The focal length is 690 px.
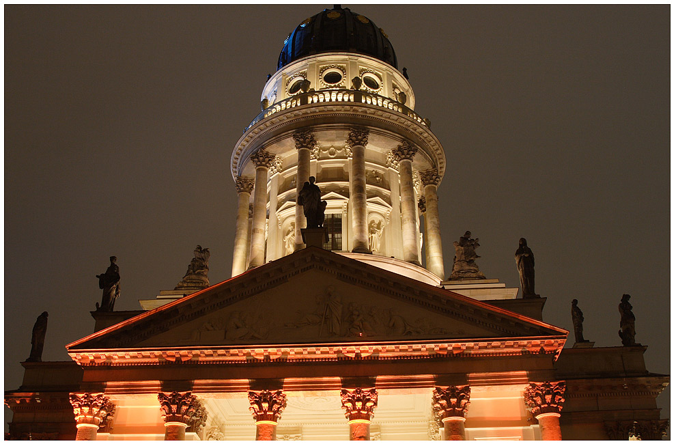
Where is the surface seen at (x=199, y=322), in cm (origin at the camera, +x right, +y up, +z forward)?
(-506, -362, 2511)

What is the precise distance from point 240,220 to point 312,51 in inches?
507

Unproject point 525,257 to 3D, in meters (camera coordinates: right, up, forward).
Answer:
(7.43, -1.35, 27.20)

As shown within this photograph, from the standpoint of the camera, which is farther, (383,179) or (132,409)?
(383,179)

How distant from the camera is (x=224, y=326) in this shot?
81.5ft

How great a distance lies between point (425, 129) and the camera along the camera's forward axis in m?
43.5

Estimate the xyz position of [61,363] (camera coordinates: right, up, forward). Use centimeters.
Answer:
(-1181, -600, 2927)

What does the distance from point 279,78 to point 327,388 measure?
93.8 feet

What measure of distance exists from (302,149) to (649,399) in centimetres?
2286

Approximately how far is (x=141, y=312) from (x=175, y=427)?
714cm

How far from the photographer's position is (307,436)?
28250 mm

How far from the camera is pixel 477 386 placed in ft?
77.5

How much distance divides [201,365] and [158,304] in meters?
11.5

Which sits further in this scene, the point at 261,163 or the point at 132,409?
the point at 261,163

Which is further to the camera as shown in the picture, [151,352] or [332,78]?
[332,78]

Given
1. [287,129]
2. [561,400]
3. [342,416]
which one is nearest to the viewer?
[561,400]

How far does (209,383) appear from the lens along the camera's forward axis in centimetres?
2427

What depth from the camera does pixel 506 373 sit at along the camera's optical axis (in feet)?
77.5

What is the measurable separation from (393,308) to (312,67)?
25.6 m

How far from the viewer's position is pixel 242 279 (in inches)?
993

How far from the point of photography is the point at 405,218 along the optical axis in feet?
129

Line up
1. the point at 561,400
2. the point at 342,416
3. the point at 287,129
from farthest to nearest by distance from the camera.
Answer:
the point at 287,129
the point at 342,416
the point at 561,400

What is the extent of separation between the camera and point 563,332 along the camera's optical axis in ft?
77.3
